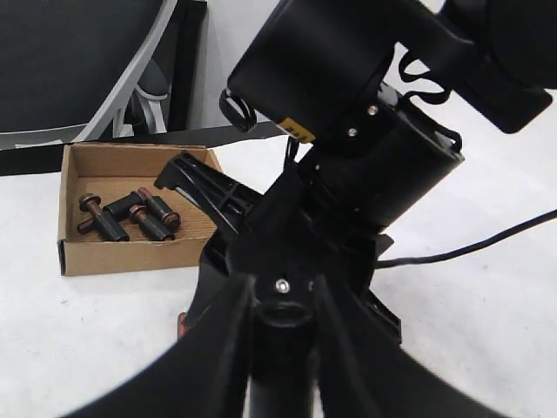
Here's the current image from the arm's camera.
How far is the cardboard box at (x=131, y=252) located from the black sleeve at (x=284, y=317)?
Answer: 29.5 centimeters
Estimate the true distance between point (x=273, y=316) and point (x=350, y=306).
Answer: 2.0 centimeters
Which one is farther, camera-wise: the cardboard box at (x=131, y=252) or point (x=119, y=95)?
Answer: point (x=119, y=95)
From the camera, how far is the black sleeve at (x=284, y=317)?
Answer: 10.4 centimeters
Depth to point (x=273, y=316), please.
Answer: 10.4 centimeters
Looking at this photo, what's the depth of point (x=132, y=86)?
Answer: 82.0 centimeters
